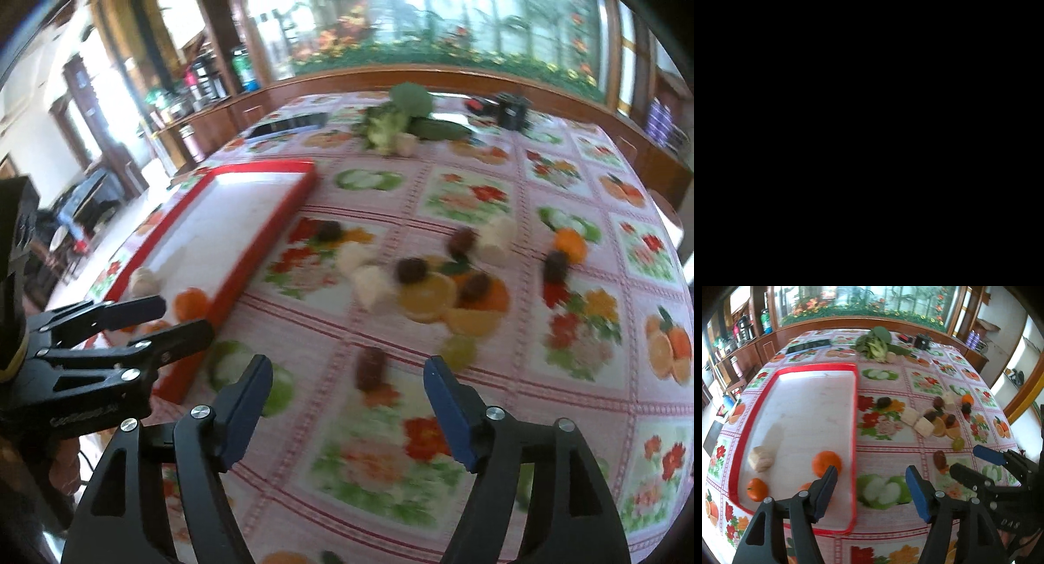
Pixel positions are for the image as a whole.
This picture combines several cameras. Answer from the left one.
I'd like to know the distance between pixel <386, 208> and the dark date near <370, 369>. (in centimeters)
Just about 16.6 cm.
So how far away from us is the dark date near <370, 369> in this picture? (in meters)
Maybe 0.156 m.
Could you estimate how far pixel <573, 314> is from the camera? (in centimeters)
I'd say 15.4 cm.
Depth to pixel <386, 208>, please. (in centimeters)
Pixel <386, 208> sits about 25.6 cm away.
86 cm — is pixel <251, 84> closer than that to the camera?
No.
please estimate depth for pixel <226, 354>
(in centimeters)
Approximately 19.7 cm.
